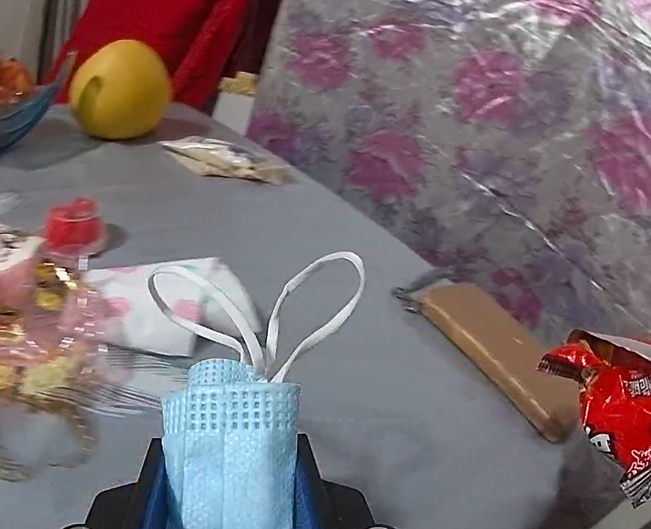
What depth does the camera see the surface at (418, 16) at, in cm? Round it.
approx. 57 centimeters

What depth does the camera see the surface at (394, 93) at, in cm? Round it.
approx. 62 centimeters

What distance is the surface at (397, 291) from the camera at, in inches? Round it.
approx. 16 inches

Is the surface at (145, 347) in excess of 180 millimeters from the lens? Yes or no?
yes

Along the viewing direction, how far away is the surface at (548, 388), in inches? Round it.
approx. 13 inches

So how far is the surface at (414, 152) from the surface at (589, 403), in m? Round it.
approx. 0.49 meters

